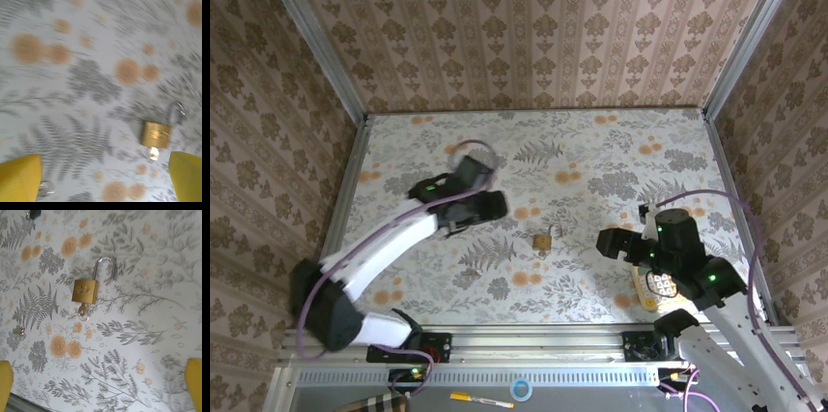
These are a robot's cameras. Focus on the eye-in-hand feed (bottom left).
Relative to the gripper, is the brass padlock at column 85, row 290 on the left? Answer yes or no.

yes

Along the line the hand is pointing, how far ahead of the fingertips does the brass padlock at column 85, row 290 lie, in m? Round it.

0.22 metres

